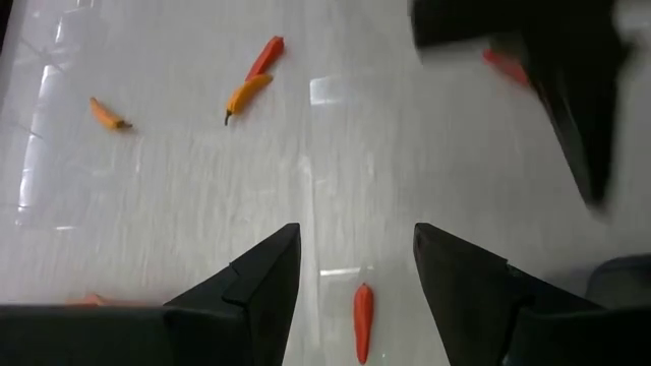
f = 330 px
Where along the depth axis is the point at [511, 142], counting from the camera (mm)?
267 millimetres.
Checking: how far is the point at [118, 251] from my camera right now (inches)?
12 inches.
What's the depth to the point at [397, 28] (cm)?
31 centimetres.
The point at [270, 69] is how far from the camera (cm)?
32 centimetres.
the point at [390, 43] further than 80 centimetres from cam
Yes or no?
No.
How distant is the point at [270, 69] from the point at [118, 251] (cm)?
22 centimetres.
